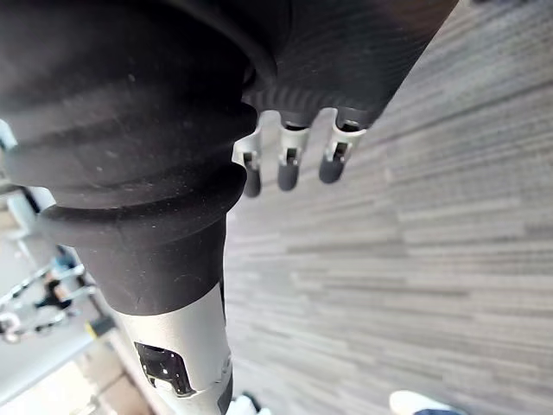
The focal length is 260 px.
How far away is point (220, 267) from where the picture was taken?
79 mm

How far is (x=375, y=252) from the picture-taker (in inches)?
30.28

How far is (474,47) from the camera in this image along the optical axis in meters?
0.44

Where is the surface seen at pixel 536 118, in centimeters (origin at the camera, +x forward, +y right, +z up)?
(43.4, 45.3, 17.2)

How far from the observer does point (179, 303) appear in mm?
68

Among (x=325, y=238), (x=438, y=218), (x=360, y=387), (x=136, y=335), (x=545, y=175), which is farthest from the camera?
(x=360, y=387)

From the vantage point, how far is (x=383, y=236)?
0.73 meters

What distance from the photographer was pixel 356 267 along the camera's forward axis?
0.84 metres

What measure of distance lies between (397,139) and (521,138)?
0.21 metres

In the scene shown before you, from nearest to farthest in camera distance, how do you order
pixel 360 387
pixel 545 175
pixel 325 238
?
pixel 545 175 < pixel 325 238 < pixel 360 387

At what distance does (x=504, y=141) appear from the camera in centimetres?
47.6

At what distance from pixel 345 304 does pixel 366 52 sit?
0.98 metres

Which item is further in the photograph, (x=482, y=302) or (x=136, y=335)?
(x=482, y=302)

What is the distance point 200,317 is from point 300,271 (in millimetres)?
995

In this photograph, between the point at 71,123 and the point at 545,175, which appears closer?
the point at 71,123

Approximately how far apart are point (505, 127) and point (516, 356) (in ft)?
1.87

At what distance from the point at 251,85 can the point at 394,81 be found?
5.7cm

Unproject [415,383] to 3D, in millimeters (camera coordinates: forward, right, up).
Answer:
(912, 508, -571)

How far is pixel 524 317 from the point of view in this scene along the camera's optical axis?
58.9 centimetres

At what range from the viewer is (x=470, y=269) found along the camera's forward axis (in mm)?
619

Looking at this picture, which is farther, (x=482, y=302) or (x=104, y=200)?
(x=482, y=302)

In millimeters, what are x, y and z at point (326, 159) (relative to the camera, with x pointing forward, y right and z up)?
(184, 40, 42)

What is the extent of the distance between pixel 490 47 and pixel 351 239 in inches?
20.75
